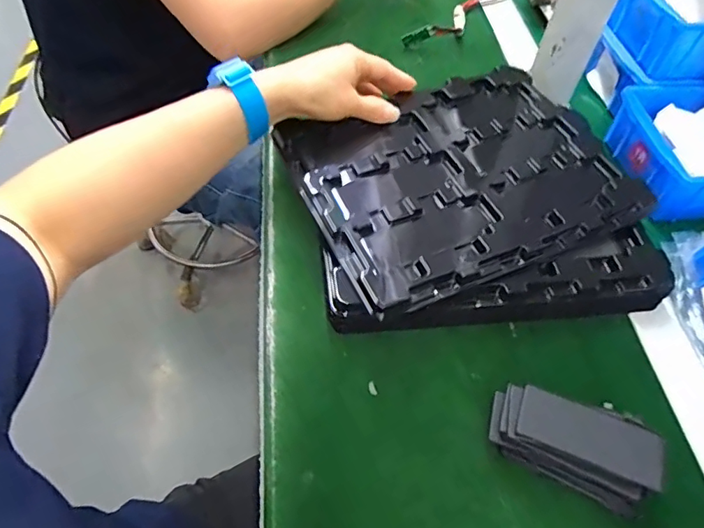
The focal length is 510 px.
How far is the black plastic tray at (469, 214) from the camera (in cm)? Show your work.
Opposite edges: (300, 195), (654, 195)
True span ≈ 31.2 cm
Apparent span = 654 − 300 = 354 px
Distance from the camera = focal length × true span / apparent span = 510 × 31.2 / 354 = 44.9 cm
